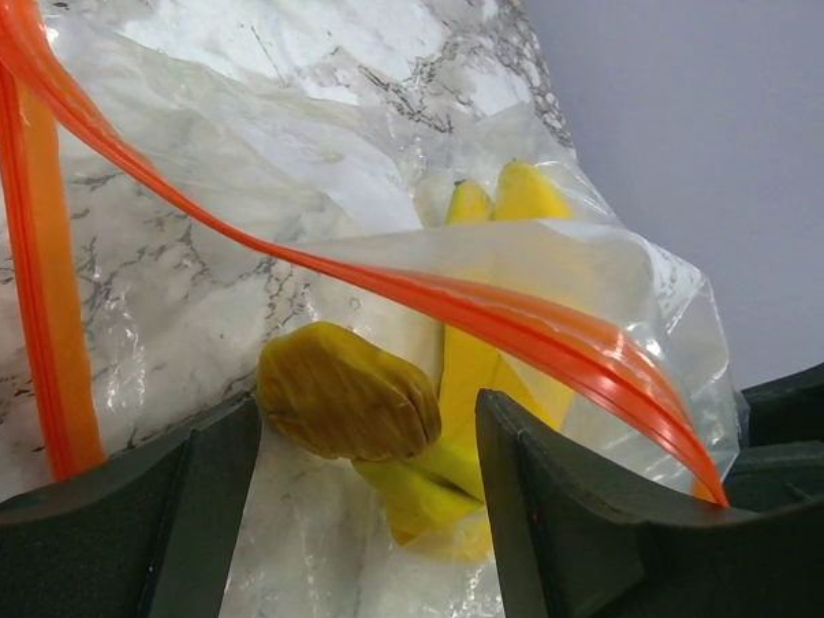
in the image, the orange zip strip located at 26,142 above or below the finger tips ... above
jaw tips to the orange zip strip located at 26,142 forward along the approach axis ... 3.5 centimetres
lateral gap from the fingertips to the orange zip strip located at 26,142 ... left: 7.9 centimetres
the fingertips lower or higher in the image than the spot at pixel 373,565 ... higher
